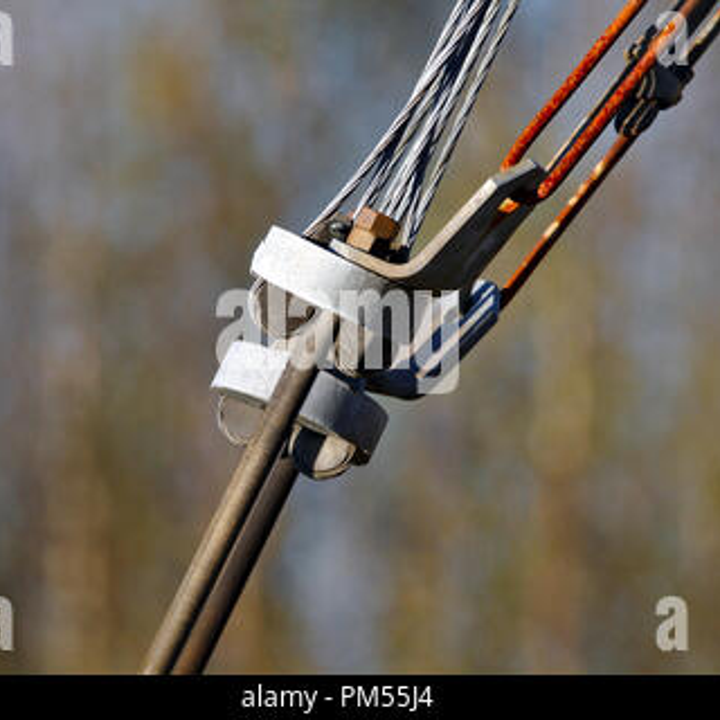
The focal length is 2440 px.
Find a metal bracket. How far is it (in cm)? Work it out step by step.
Position in the image: (460, 237)
Edges: (388, 280), (543, 178)
Size in the image = √((543 - 388)² + (280 - 178)²) = 186 px
Actual size ≈ 11.9 cm
Distance from the camera = focal length · actual size / size in the image = 2440 · 11.9 / 186 = 156.1 cm
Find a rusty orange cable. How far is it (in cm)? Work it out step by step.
Position in the image: (565, 217)
Edges: (500, 302), (628, 138)
Size in the image = √((628 - 500)² + (302 - 138)²) = 208 px
Actual size ≈ 13.9 cm
Distance from the camera = focal length · actual size / size in the image = 2440 · 13.9 / 208 = 163.1 cm
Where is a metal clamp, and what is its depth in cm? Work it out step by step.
Position in the image: (320, 415)
Edges: (217, 374), (374, 446)
Size in the image = √((374 - 217)² + (446 - 374)²) = 173 px
Actual size ≈ 11.2 cm
Distance from the camera = focal length · actual size / size in the image = 2440 · 11.2 / 173 = 158.0 cm
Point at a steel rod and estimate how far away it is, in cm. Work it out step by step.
Position in the image: (237, 502)
Edges: (151, 673), (327, 318)
Size in the image = √((327 - 151)² + (673 - 318)²) = 396 px
Actual size ≈ 24.9 cm
Distance from the camera = focal length · actual size / size in the image = 2440 · 24.9 / 396 = 153.4 cm
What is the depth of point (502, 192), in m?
1.553
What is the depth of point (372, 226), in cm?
160.3
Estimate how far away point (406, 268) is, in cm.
156.4
